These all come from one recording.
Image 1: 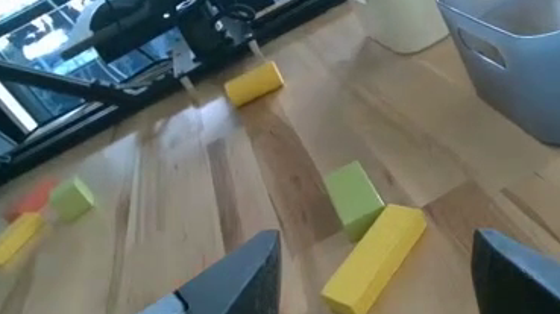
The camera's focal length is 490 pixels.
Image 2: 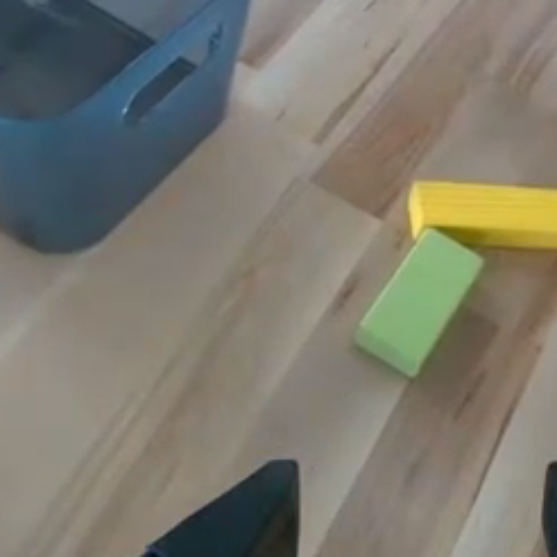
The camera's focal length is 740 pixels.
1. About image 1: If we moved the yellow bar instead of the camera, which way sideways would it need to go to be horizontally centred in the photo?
right
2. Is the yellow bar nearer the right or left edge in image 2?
right
